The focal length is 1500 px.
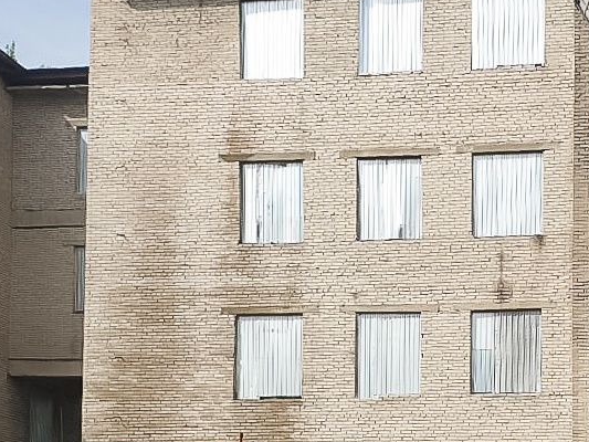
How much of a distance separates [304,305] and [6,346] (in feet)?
30.0

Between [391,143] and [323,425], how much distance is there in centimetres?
555

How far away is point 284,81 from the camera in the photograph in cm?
2941

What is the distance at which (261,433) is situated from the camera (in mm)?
28213

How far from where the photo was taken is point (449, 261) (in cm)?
2820

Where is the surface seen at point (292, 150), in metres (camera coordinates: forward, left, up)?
(29.11, 0.04, 1.34)

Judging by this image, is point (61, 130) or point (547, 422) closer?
point (547, 422)

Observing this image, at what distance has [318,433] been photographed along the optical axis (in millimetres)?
27953

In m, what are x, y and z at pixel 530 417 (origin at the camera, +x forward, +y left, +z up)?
(27.19, -4.33, -3.58)

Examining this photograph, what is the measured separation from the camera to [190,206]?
29253 millimetres

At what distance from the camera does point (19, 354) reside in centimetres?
3444

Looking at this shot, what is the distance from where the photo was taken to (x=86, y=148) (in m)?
33.8

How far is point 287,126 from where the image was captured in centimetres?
2923

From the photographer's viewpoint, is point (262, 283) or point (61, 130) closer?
point (262, 283)

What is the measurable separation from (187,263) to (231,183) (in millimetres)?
1758

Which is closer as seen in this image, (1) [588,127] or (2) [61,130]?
(1) [588,127]

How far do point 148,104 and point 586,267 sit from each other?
914cm

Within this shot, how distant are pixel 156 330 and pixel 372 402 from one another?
444cm

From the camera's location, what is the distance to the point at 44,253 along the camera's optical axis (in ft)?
114

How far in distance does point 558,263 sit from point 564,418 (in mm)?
2886

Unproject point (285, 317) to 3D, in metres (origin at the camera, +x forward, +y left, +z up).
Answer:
(28.54, 0.17, -1.84)
